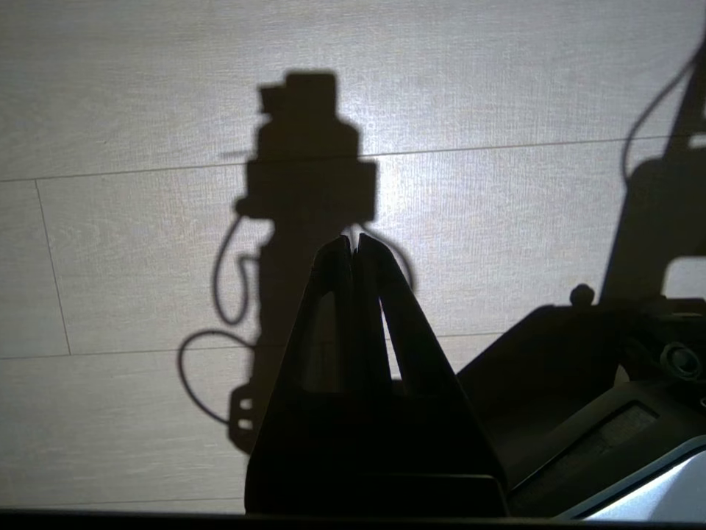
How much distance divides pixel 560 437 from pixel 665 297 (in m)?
0.263

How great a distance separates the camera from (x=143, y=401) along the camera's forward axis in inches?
20.97

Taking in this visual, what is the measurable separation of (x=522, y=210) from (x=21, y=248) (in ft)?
1.741

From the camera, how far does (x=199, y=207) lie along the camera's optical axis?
0.485m

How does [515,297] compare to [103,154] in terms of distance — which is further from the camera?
[515,297]

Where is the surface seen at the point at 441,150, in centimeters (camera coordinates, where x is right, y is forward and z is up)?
(8.7, 49.0, 11.5)

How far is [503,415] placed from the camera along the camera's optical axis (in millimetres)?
559

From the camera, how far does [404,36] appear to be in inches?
18.21

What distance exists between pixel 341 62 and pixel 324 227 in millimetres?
160

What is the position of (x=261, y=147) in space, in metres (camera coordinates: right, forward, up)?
(-0.093, 0.477, 0.118)

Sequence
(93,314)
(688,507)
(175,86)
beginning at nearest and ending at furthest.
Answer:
(688,507)
(175,86)
(93,314)

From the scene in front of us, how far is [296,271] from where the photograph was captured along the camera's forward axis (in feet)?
1.667

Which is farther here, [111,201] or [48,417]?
[48,417]

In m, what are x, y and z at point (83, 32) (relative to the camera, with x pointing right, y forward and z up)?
(-0.260, 0.440, 0.225)

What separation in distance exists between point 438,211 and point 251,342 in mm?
245

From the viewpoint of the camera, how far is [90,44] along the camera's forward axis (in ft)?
1.453

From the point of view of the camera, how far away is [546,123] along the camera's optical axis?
19.30 inches

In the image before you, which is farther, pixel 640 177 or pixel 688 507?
pixel 640 177

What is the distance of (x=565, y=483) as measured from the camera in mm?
333

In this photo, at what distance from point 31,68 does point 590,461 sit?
0.586 m

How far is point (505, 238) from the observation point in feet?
1.688

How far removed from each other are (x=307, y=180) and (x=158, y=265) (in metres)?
0.183

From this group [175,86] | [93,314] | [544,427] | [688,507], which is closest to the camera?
[688,507]
